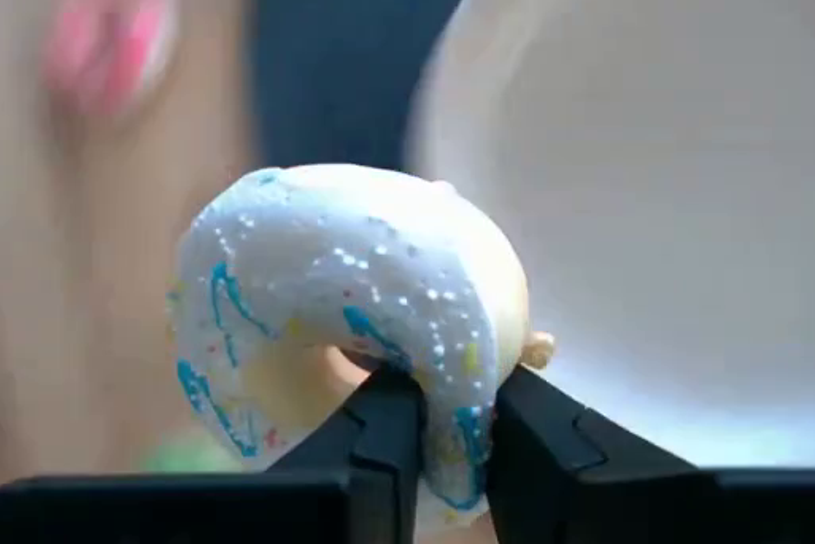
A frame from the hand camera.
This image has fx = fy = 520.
[request] I'm teleoperating. How do I nudge the gripper in its own frame to get to the white-iced donut seen at (347, 306)?
[reply] 0.019 metres left, 0.021 metres up and 0.017 metres back in the hand's frame.
[request] TCP to the beige plate seen at (680, 226), side/vertical/depth components?
[reply] It's 0.089 metres right, 0.008 metres up and 0.081 metres forward.
